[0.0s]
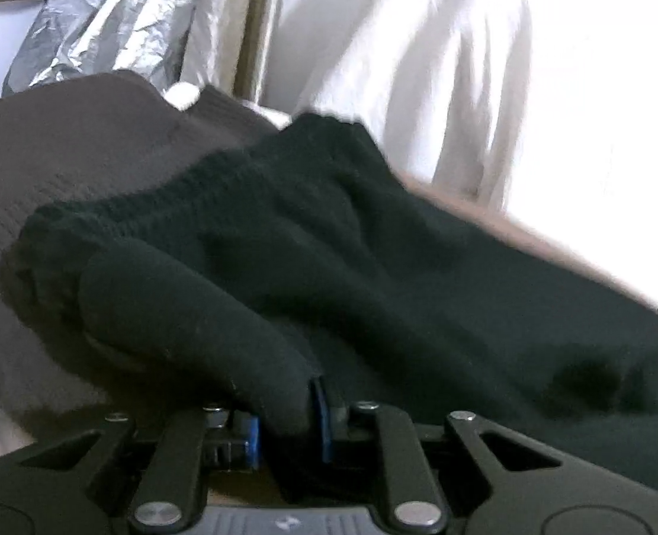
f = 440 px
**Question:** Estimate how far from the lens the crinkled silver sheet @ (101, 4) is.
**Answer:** 800 mm.

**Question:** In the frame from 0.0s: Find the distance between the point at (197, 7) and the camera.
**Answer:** 956 mm.

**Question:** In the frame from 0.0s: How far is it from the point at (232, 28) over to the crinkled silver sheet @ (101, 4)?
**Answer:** 342 mm.

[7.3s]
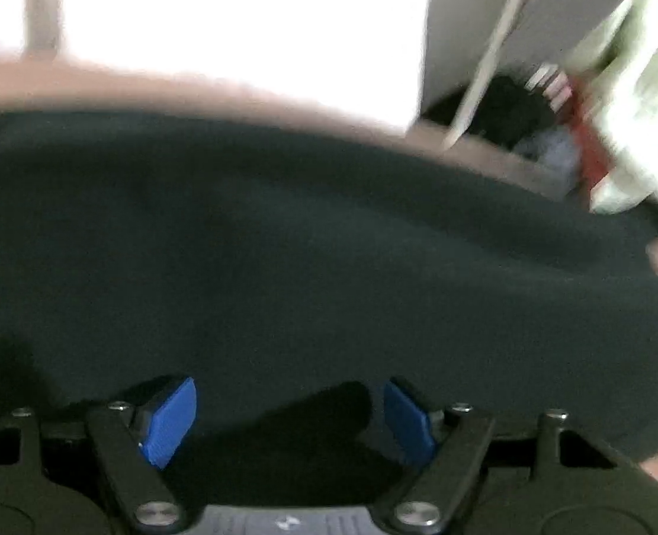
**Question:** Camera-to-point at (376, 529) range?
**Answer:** 60 mm.

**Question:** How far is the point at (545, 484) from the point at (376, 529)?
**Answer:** 33 mm.

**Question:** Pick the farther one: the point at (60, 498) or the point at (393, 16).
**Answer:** The point at (393, 16).

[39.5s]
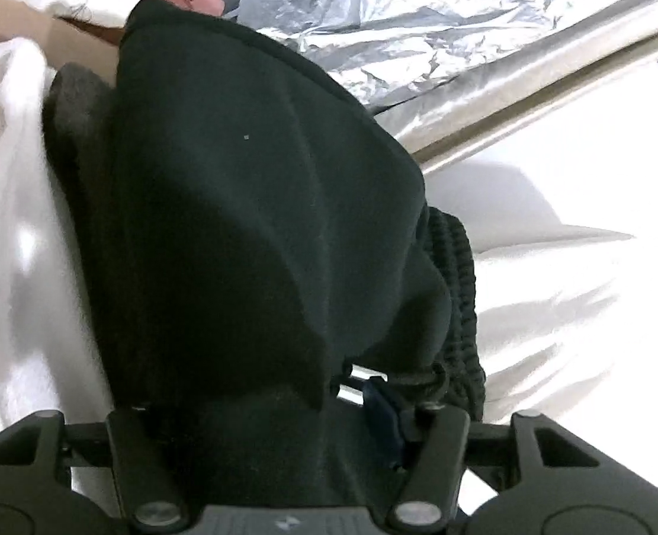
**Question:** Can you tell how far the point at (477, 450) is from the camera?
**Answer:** 91 mm.

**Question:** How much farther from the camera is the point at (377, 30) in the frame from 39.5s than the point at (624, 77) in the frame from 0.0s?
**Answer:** 208 mm.

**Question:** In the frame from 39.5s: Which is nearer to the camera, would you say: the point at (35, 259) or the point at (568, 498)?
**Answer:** The point at (568, 498).

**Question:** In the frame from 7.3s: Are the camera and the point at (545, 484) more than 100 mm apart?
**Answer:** No.

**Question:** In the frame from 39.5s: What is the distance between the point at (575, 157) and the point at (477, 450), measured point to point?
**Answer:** 1355 mm.

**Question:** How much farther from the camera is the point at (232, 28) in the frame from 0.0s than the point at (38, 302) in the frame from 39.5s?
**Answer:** 870 mm.

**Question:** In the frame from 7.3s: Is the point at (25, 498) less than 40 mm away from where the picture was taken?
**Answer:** No.

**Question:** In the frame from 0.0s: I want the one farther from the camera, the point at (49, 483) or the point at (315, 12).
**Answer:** The point at (315, 12).

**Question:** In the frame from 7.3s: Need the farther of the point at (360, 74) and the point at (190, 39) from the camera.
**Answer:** The point at (360, 74).

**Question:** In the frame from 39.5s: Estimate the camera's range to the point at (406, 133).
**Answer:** 1143 mm.

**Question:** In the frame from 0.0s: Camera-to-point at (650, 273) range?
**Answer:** 761 mm.

